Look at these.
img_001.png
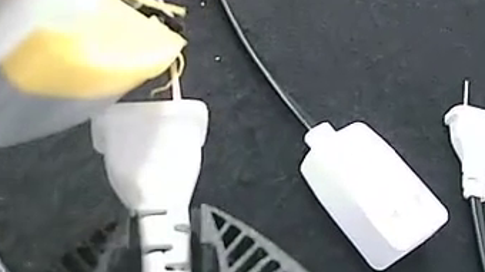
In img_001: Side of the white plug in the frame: right.
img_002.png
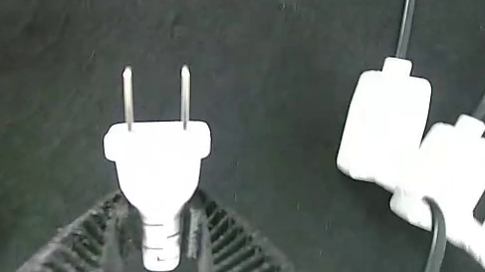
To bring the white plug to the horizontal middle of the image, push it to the right.
